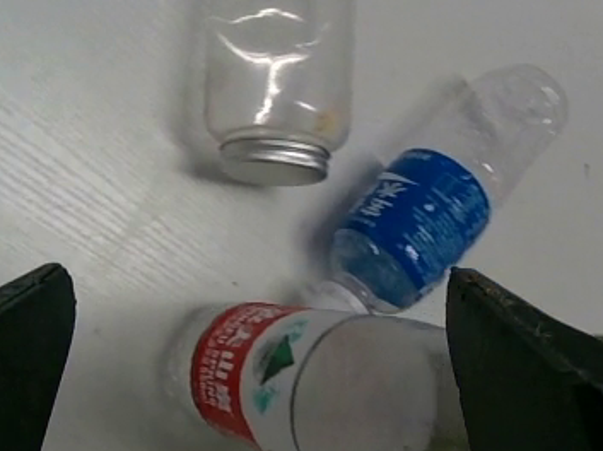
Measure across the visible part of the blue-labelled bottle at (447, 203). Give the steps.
True span ≈ 6.0 cm
Opposite edges: (395, 161), (482, 230)
Apparent span = sqrt((482 - 395)^2 + (230 - 161)^2) = 111 px
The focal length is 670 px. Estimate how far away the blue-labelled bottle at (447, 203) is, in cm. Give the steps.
Depth = focal length * true span / apparent span = 670 * 6.0 / 111 = 36.2 cm
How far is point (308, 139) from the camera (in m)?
0.312
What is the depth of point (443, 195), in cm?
35.1
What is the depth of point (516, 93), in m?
0.441
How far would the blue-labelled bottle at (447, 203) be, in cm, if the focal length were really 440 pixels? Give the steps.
Depth = focal length * true span / apparent span = 440 * 6.0 / 111 = 23.8 cm
